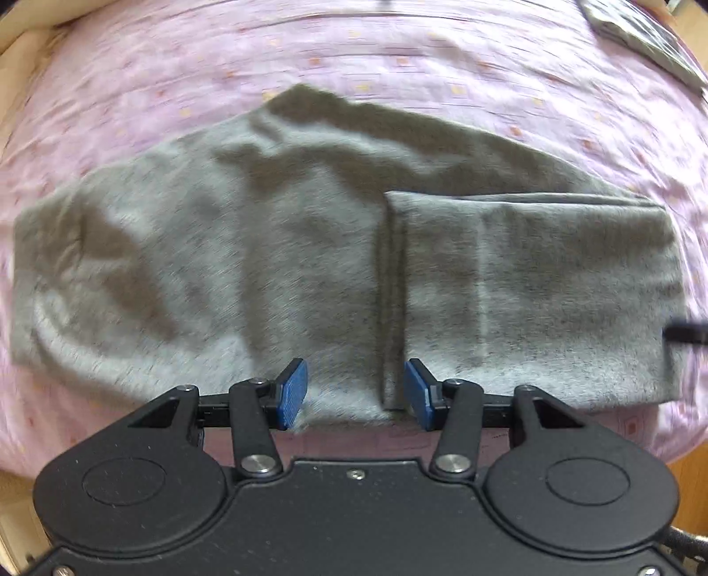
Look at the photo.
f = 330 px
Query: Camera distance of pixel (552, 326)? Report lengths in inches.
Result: 8.1
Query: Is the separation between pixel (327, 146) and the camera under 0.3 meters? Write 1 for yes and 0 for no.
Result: 1
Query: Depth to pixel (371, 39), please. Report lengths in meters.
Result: 0.273
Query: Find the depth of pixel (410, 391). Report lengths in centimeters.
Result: 12.2
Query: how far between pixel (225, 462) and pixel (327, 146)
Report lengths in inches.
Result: 9.0
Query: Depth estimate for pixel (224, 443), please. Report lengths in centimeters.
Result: 19.0
